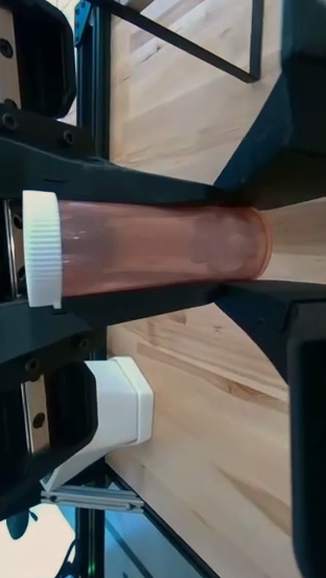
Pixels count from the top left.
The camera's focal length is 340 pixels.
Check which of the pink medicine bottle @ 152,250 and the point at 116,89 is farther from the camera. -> point at 116,89
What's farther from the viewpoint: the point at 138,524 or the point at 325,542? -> point at 138,524
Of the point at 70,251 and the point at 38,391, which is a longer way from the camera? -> point at 38,391
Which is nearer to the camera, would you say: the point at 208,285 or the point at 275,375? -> point at 208,285
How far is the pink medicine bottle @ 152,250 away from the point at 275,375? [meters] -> 0.268
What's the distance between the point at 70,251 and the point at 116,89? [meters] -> 0.512
